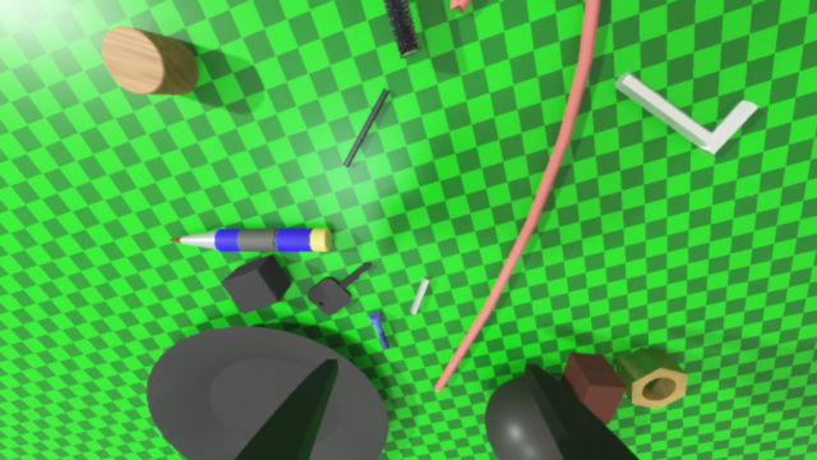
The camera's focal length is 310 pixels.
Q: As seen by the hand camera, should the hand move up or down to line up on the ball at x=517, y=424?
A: down
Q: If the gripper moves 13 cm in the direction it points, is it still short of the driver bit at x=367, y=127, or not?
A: no
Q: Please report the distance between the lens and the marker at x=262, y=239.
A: 19.7 cm
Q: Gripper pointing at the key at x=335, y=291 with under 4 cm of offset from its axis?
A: no
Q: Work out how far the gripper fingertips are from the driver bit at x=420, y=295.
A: 8.3 cm
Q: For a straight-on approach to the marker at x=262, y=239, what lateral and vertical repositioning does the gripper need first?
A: left by 10.5 cm and up by 4.3 cm
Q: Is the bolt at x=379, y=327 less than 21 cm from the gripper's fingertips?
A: yes
